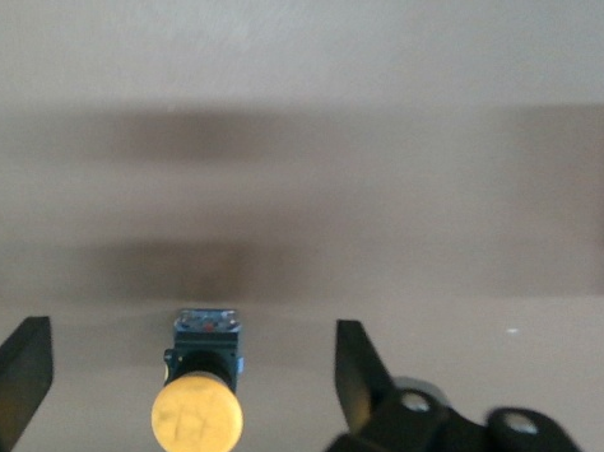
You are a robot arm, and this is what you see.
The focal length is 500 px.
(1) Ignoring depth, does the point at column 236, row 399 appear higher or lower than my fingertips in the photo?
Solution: lower
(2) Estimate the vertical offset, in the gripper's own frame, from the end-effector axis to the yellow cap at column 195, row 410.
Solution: down by 51 millimeters
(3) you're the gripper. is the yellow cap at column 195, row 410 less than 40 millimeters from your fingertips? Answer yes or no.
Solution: no
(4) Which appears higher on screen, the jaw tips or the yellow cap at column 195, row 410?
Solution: the jaw tips
